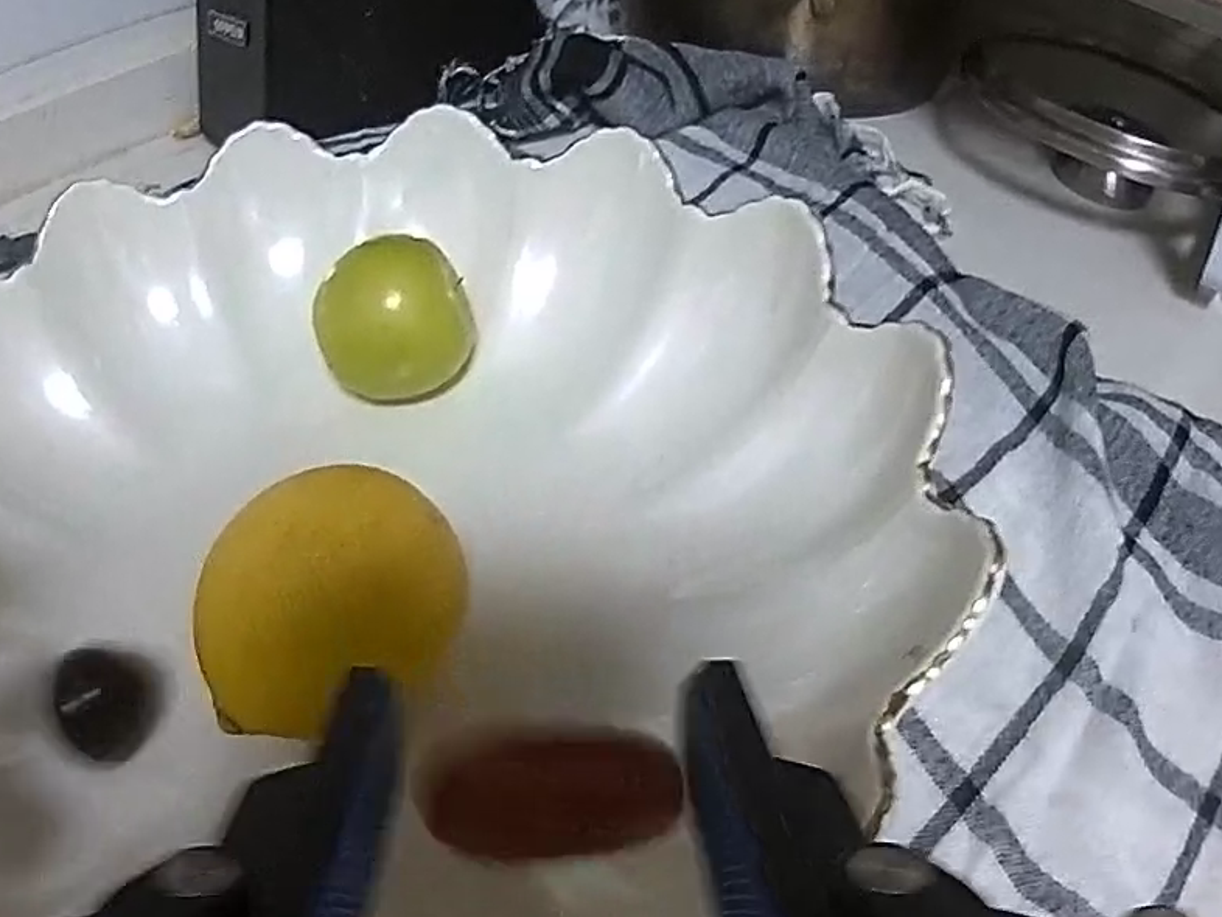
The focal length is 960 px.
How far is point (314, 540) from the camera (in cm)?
18.4
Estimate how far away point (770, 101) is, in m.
0.42
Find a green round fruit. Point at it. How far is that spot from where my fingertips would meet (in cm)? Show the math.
Where the fingertips would meet: at (546, 701), depth ≈ 12.9 cm
Green round fruit: at (398, 333), depth ≈ 26.6 cm
Forward = object depth - fingertip depth = 26.6 - 12.9 = 13.7 cm
Right of the fingertips ≈ -4.0 cm
Down from the fingertips ≈ -6.6 cm
Total distance = √(forward² + right² + down²) = √(13.7² + (-4.0)² + (-6.6)²) = 15.7 cm
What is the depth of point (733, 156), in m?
0.41
